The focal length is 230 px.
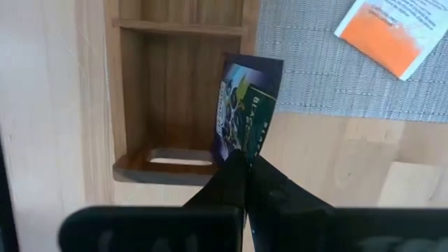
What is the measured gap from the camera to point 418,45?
160 millimetres

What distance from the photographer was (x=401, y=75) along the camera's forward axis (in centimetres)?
16.6

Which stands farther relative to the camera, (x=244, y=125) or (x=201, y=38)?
(x=201, y=38)

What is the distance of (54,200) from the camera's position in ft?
0.67

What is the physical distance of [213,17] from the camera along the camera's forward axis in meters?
0.15

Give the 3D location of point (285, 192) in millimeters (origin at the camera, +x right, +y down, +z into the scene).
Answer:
(18, 19, 66)

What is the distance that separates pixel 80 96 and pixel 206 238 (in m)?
0.18

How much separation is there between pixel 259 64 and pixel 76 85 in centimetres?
14.9

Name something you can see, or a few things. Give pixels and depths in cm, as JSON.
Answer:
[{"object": "dark purple tea sachet", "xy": [246, 112], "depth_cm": 10.3}, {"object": "wooden tray", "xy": [120, 105], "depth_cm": 12.9}]

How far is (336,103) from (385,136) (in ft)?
0.17

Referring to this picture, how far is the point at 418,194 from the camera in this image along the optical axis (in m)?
0.20

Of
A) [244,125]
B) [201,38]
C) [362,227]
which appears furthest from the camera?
[201,38]

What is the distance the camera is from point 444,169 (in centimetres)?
19.0

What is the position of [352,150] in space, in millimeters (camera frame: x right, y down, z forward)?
(108, 20, 186)

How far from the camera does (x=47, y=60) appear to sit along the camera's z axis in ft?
0.56

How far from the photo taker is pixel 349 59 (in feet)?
0.54

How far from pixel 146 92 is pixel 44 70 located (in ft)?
0.28

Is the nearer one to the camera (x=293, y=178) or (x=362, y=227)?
(x=362, y=227)
